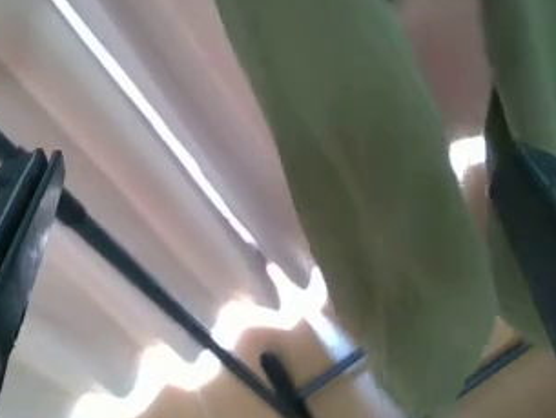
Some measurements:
**what is distance between the surface at column 208, row 188 and the surface at column 55, row 323
Report lengths in centimeters. Format: JSON**
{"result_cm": 35.2}

**what is distance between the surface at column 154, row 340 and the surface at column 95, row 185
Report lengths in centimeters. Format: JSON**
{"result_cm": 39.4}

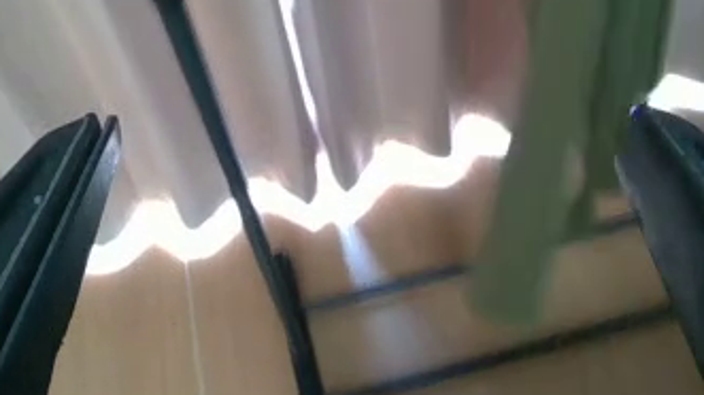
**what is distance between the surface at column 475, row 117 and the surface at column 143, row 258
Report lengths in centimeters. Format: JSON**
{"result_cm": 62.6}

**what is distance between the surface at column 71, row 357 and the surface at column 594, row 296
Report lengths in centimeters. Format: JSON**
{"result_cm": 86.3}

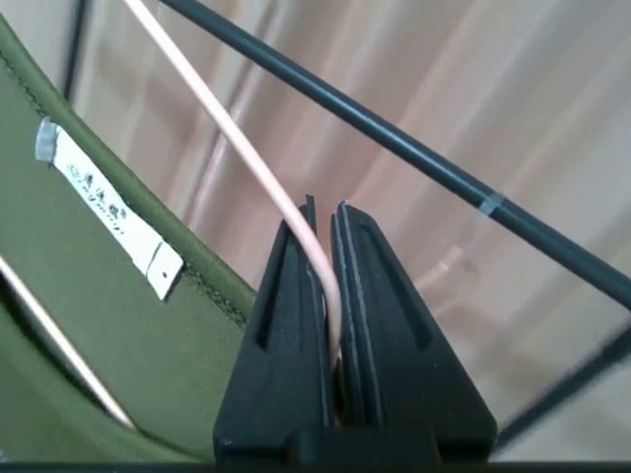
**what is distance between the surface at column 630, row 216 and the surface at column 456, row 105
Report lengths in centimeters. Format: JSON**
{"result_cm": 27.4}

**what is distance between the surface at column 472, row 233 and the surface at column 621, row 59
Report lengths in centimeters. Format: JSON**
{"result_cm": 28.5}

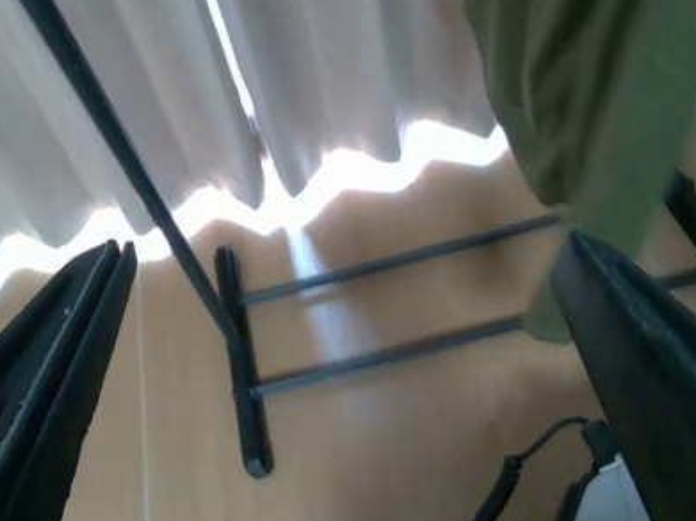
**what is distance between the surface at column 362, row 438 and the surface at column 417, row 146
Report lengths in centimeters. Format: JSON**
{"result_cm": 50.5}

**what is distance between the surface at column 194, row 180 and the surface at column 234, row 68
Report lengths in centimeters. Format: JSON**
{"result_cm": 22.4}

